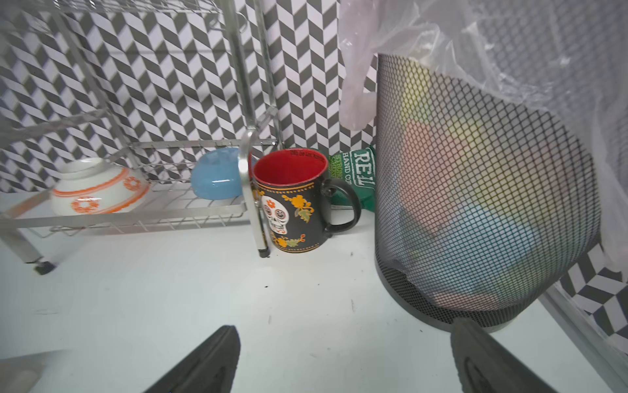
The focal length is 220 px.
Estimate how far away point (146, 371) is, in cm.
21.2
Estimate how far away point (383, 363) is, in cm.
21.5
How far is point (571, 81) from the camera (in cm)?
8.8
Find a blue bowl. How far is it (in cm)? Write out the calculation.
Location: (217, 183)
Opposite edges: (213, 150), (217, 199)
Size in pixels = √((217 - 213)² + (199 - 150)²) = 49 px
Real size ≈ 7.5 cm
Distance = focal length × real size / size in pixels = 220 × 7.5 / 49 = 33.7 cm
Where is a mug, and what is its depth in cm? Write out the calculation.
Location: (304, 217)
Opposite edges: (291, 149), (323, 242)
Size in pixels = √((323 - 291)² + (242 - 149)²) = 98 px
Real size ≈ 13.6 cm
Distance = focal length × real size / size in pixels = 220 × 13.6 / 98 = 30.5 cm
